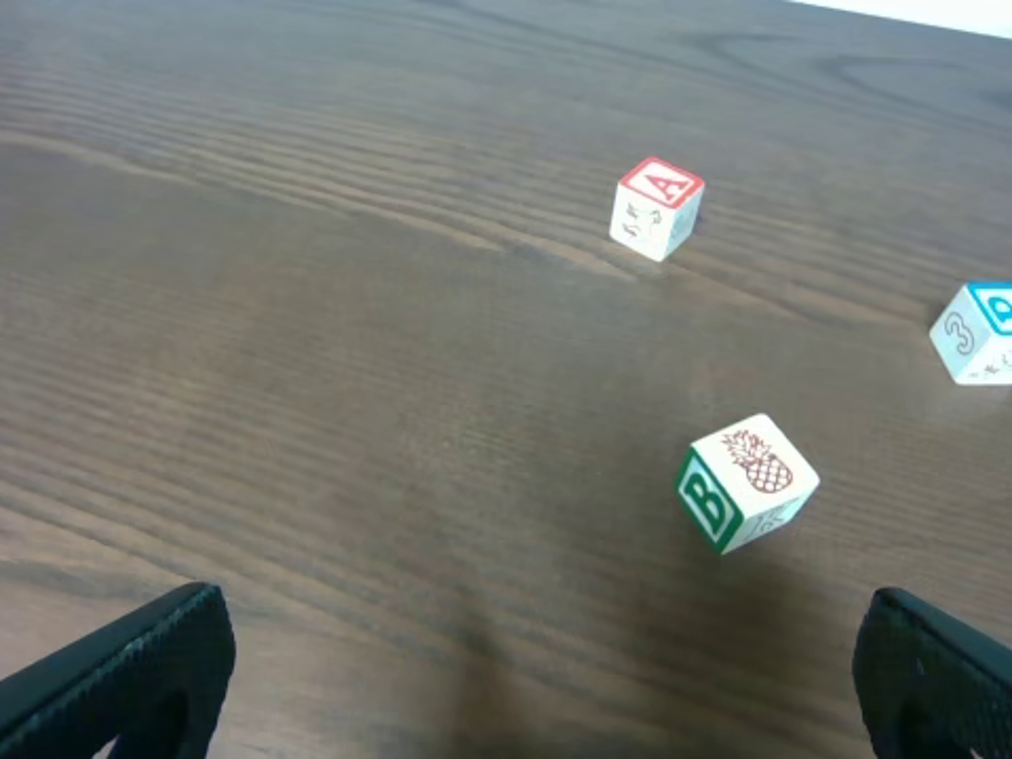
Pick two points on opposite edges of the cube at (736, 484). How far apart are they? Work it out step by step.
True span: about 4.1 cm
Opposite edges: (687, 509), (798, 453)
Span in the image = sqrt((798 - 687)^2 + (509 - 453)^2) = 124 px
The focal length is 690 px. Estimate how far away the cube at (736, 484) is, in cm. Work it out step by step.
Depth = focal length * true span / span in the image = 690 * 4.1 / 124 = 22.8 cm
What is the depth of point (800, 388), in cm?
27.5
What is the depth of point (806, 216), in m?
0.347
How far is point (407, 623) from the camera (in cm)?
20.7
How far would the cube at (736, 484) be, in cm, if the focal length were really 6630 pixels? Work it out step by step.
Depth = focal length * true span / span in the image = 6630 * 4.1 / 124 = 219.2 cm
